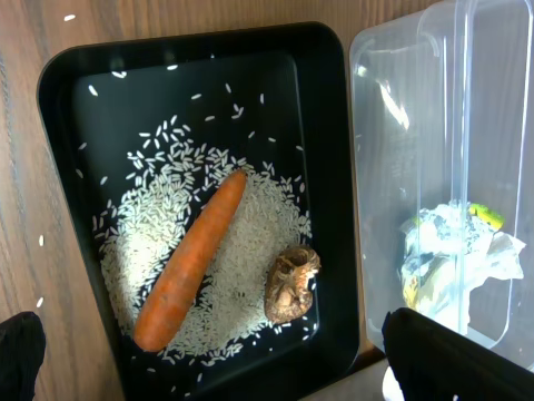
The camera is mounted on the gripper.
Q: Would nudging the camera rightward bring the carrot closer to the middle of the view?
A: no
Q: Which way, right or left, should you tell someone standing behind the camera and facing the same way to turn so the carrot is straight ahead?
A: left
